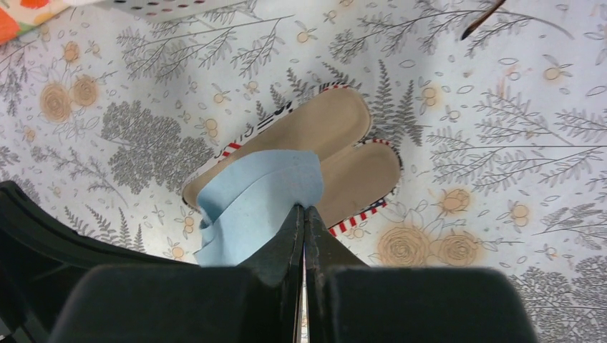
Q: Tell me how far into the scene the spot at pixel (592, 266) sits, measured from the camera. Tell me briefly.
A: 0.219 meters, roughly.
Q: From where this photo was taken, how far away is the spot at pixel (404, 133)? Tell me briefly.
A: 0.236 meters, roughly.
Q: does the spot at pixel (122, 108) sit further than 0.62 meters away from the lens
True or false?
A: False.
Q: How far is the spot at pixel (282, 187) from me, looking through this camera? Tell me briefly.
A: The camera is 0.156 meters from the spot at pixel (282, 187).
